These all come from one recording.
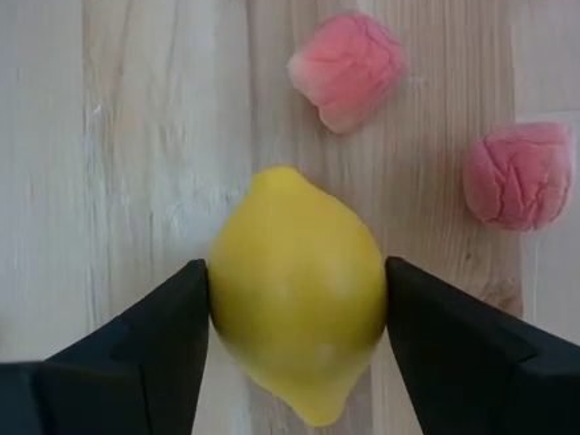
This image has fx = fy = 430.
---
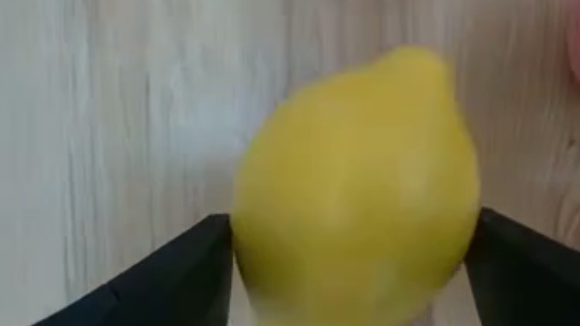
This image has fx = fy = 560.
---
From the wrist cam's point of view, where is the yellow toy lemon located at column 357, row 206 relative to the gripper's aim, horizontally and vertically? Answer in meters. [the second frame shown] 0.000 right and 0.015 up
